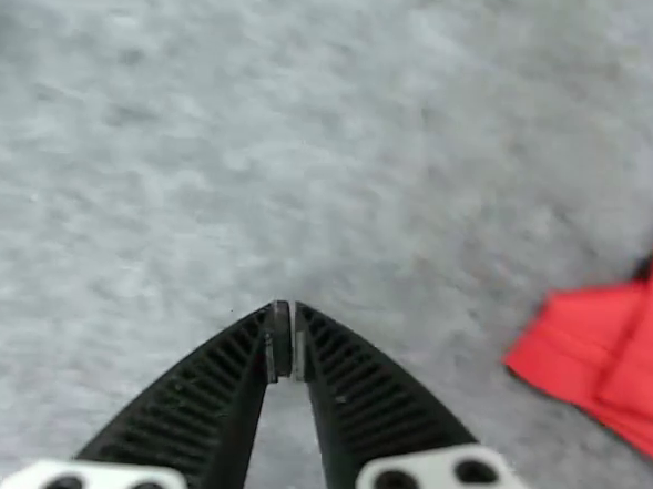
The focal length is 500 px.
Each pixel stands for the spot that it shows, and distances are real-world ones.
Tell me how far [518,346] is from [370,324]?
0.145 ft

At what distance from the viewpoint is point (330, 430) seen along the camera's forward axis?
0.088 meters

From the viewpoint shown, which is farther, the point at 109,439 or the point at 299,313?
the point at 299,313

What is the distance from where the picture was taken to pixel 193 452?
0.264ft

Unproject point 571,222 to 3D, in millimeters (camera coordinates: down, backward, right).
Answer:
(-6, -146, 69)

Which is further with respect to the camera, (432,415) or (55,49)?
(55,49)

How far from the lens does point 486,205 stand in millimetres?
142

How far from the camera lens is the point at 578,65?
0.140 meters

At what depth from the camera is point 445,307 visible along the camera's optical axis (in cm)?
14.4

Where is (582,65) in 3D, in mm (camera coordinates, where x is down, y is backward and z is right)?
(-49, -140, 70)

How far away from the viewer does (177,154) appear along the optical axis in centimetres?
12.7

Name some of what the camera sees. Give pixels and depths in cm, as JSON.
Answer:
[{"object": "red shirt", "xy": [610, 363], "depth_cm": 15.1}]

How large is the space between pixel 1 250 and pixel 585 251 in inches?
6.19

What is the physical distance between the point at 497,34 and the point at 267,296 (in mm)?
93

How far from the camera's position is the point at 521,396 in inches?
5.99

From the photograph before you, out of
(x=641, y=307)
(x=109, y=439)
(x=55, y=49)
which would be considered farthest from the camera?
(x=641, y=307)

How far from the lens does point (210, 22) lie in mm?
124

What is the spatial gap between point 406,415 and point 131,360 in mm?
79
